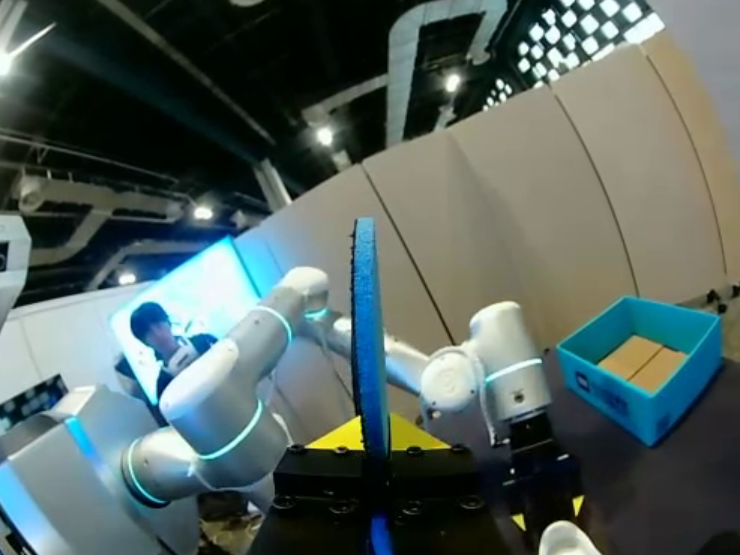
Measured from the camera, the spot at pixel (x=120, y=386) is 7.2 feet away.
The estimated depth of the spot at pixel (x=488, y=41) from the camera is 13.2 feet.
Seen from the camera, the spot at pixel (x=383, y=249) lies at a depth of 6.4 feet.
